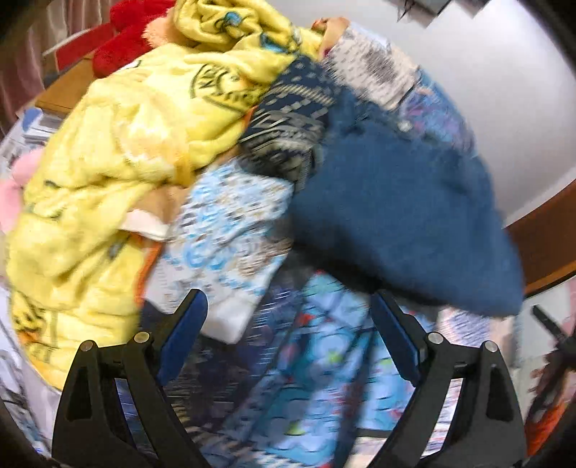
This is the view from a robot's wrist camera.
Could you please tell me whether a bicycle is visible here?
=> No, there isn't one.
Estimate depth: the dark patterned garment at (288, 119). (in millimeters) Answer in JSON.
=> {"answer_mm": 190}
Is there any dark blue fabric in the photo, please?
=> Yes, there is.
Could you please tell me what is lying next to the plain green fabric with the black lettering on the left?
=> The fabric with black lettering on the left is yellow, not green, and it lies next to a white and blue patterned cloth.
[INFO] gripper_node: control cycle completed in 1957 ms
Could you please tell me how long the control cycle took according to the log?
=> 1957 ms
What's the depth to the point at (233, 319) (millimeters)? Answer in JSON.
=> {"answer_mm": 149}
